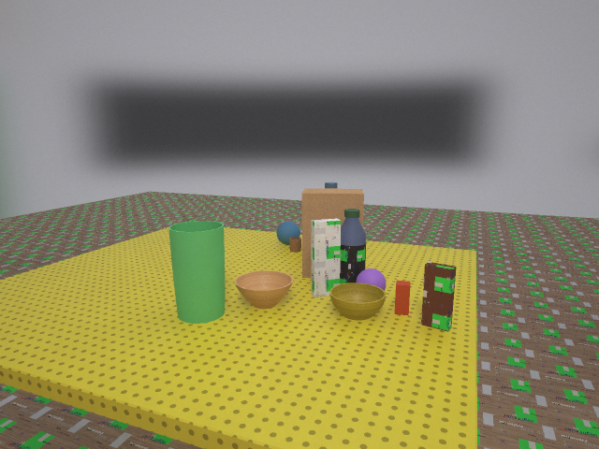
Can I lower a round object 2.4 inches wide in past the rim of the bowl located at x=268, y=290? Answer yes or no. yes
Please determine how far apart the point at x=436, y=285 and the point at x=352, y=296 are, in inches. 6.4
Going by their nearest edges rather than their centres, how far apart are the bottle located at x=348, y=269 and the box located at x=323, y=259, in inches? 0.3
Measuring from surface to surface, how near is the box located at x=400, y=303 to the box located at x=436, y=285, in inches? 1.2
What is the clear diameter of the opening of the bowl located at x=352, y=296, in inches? 3.5
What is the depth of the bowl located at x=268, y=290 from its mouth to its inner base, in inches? 1.7
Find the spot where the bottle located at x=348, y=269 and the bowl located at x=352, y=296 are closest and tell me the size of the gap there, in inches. 1.9
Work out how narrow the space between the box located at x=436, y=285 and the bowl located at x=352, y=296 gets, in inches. 2.4
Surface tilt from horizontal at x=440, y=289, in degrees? 90
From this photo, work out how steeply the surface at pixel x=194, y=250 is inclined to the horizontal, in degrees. 89
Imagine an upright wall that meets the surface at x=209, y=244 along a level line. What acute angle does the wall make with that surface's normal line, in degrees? 89
